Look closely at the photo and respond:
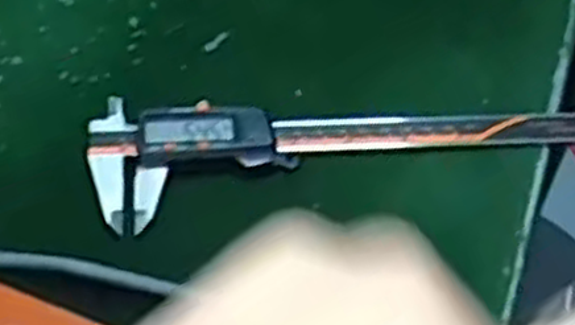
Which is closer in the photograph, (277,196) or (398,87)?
(277,196)

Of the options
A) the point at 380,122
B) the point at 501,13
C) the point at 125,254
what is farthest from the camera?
the point at 501,13

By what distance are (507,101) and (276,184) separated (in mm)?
123

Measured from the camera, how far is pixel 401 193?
43.0cm

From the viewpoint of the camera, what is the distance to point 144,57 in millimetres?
480

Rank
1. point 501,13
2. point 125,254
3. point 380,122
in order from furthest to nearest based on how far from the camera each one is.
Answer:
point 501,13
point 380,122
point 125,254

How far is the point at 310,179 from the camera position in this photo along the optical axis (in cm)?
43.3

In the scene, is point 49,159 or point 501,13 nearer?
point 49,159

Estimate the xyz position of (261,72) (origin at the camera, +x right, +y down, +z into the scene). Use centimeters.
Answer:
(-1.2, -4.4, 47.7)

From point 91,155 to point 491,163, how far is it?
0.18 meters

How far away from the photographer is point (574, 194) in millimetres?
1364

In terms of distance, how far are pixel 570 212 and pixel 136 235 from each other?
1057 millimetres

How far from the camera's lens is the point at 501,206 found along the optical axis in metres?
0.43

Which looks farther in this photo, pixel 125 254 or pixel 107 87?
pixel 107 87

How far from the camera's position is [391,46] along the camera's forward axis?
494mm

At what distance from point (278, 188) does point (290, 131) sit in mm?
32

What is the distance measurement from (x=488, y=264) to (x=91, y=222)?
0.17 metres

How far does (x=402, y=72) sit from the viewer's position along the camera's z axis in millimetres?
483

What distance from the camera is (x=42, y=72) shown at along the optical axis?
0.47 m

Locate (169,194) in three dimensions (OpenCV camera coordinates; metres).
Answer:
(-0.051, 0.014, 0.425)

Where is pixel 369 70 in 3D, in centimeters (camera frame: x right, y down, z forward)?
(4.0, -4.5, 48.2)

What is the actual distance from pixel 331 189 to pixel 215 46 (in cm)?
10.5

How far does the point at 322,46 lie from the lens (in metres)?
0.49
